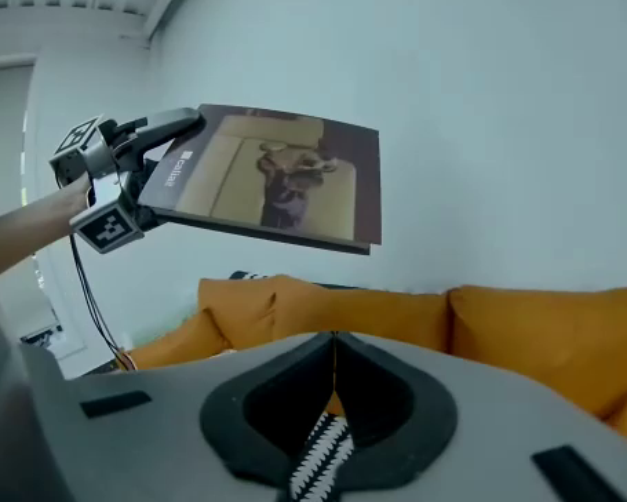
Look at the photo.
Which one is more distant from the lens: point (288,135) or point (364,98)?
Point (364,98).

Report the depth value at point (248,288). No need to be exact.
72 cm.

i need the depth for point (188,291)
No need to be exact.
141 cm.

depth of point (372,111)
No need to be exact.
46 cm.

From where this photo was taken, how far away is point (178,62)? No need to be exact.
101 cm.

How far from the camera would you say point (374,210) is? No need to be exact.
21 cm.

